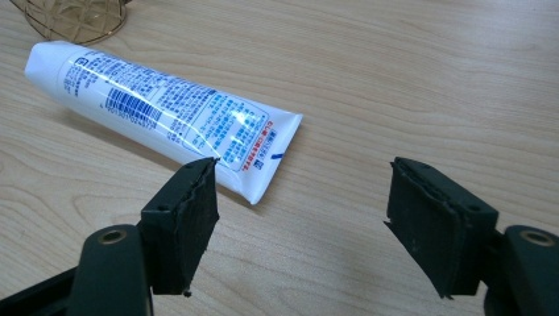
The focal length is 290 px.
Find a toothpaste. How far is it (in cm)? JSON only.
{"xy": [165, 109], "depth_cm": 14.7}
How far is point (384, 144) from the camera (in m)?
0.165
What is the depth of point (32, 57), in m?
0.160
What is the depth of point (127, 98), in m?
0.148
